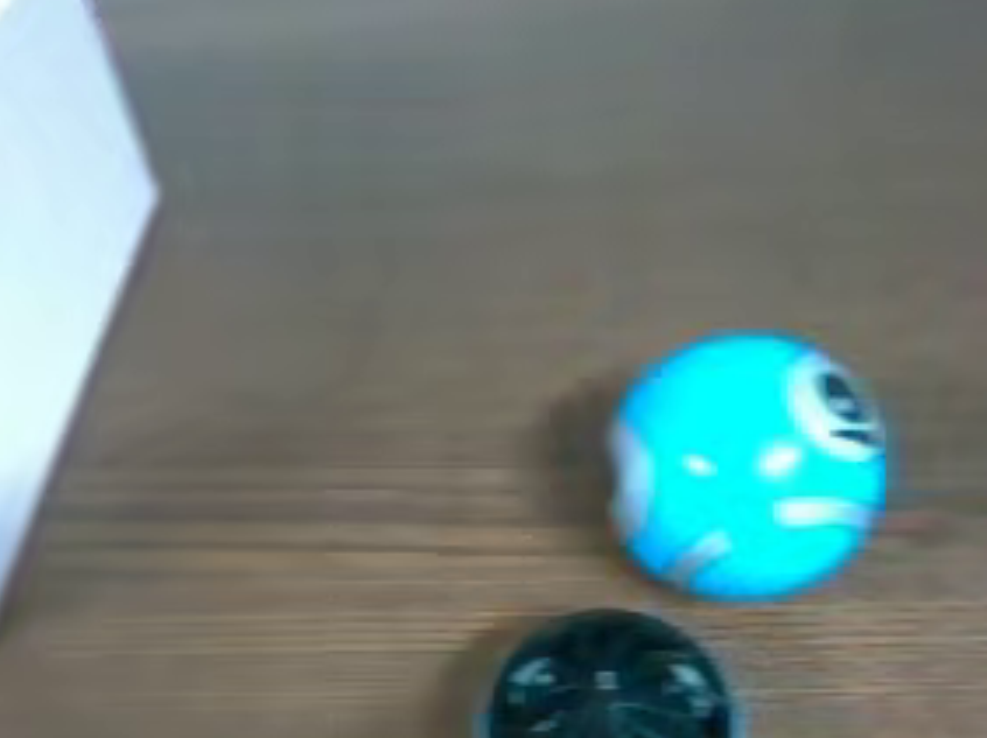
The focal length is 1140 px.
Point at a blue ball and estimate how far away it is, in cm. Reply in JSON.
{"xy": [743, 442], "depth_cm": 23.2}
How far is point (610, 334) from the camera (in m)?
0.336
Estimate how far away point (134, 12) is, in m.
0.514
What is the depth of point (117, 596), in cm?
29.5
